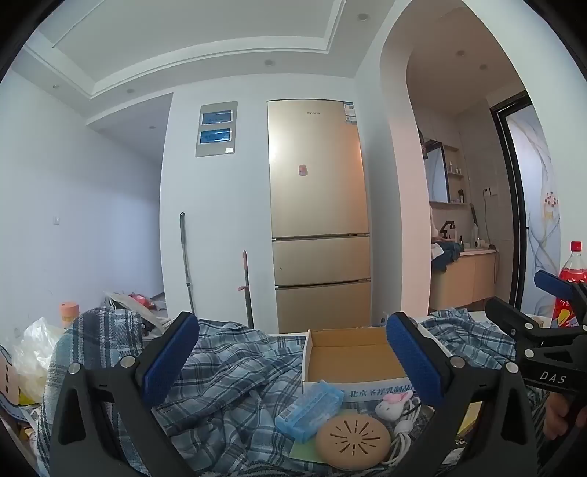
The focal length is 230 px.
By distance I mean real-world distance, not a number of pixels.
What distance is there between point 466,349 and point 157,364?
1.600ft

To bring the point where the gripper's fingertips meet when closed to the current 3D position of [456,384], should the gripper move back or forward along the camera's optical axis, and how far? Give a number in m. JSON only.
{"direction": "back", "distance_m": 0.083}

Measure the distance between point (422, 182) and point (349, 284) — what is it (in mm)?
837

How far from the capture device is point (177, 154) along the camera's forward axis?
1581 mm

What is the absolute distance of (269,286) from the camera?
167.3 centimetres

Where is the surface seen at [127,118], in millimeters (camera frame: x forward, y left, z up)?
(1773, 1937, 1509)

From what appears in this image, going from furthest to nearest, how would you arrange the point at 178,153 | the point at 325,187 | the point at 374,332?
1. the point at 178,153
2. the point at 325,187
3. the point at 374,332

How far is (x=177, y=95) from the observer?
1549mm

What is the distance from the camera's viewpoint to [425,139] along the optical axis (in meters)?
1.700

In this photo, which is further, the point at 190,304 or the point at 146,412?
the point at 190,304

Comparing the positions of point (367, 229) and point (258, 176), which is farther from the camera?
point (258, 176)

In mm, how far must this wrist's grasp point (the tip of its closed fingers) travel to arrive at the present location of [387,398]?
214

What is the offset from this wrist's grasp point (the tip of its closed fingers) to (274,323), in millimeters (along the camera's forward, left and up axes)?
(1551, 146, -549)

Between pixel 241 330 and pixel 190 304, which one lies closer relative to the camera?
pixel 241 330

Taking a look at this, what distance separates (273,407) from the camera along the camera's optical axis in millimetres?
253

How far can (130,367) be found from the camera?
2.22 inches

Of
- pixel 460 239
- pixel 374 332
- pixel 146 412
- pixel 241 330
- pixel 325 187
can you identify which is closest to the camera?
pixel 146 412

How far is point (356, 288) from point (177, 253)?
1345 millimetres

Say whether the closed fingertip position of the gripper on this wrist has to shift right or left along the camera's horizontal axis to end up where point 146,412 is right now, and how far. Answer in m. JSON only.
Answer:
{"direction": "left", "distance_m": 0.042}

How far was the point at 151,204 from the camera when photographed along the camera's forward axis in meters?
3.125

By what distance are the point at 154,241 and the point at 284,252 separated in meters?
3.070

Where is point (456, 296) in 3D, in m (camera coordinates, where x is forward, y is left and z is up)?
(1.318, -1.198, -0.360)

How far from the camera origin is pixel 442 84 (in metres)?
1.310

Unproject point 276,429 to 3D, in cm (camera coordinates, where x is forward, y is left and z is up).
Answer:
(19.4, 1.9, -20.5)

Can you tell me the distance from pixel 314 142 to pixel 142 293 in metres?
3.206

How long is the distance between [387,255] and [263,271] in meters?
0.909

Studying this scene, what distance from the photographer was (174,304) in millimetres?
1626
